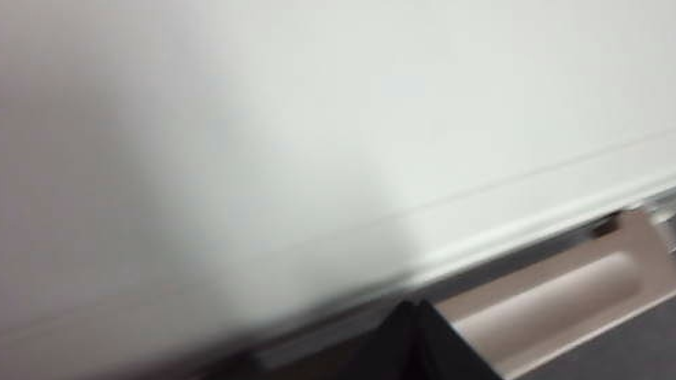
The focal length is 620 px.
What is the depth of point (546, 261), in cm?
15.5
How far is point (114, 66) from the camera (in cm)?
12.0
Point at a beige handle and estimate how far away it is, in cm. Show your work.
Location: (568, 298)
Opposite edges: (547, 259), (587, 340)
Size in the image = sqrt((587 - 547)^2 + (340 - 259)^2) = 90 px
Real size: about 2.1 cm
Distance = focal length * real size / size in the image = 620 * 2.1 / 90 = 14.5 cm
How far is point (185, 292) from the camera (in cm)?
11.1
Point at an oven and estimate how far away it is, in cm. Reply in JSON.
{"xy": [376, 73], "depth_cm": 14.3}
